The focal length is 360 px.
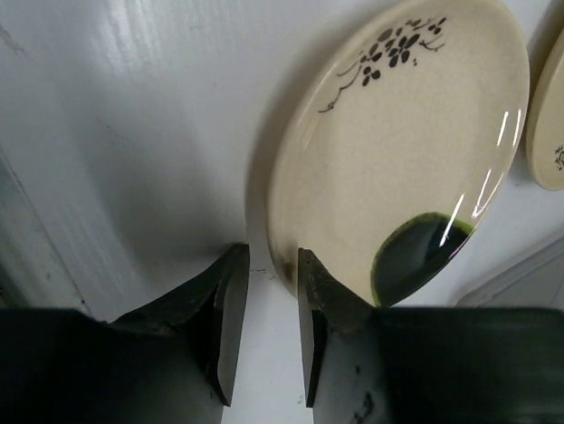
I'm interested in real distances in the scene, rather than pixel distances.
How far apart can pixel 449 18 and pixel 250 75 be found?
0.077 metres

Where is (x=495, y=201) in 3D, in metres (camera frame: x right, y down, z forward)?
(0.146, -0.007, 0.240)

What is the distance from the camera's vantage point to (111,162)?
112mm

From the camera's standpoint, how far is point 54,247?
115mm

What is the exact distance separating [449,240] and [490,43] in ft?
0.341

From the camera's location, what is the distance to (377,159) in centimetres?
15.4

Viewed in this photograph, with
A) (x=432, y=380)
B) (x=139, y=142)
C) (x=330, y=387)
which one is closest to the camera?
(x=432, y=380)

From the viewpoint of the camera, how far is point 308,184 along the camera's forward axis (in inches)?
5.57

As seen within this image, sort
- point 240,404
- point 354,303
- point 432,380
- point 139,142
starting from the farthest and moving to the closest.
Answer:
point 240,404
point 139,142
point 354,303
point 432,380

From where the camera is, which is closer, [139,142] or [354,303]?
[354,303]

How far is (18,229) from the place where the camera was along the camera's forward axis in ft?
0.354

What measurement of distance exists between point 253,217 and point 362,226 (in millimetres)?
54

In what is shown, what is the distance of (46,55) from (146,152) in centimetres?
3.6

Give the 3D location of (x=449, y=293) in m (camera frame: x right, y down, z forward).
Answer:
(0.128, 0.062, 0.268)

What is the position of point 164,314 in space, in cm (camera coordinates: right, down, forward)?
(-2.5, 2.2, 7.6)

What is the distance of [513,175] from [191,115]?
221 mm

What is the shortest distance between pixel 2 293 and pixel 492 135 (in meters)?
0.222

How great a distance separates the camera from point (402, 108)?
0.147 metres

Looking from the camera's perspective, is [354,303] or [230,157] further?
[230,157]

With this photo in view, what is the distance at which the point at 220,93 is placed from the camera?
0.119 metres

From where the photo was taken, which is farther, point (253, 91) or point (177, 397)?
point (253, 91)

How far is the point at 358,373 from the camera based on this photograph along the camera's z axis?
0.141 ft

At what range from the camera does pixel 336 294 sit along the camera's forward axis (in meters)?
0.092
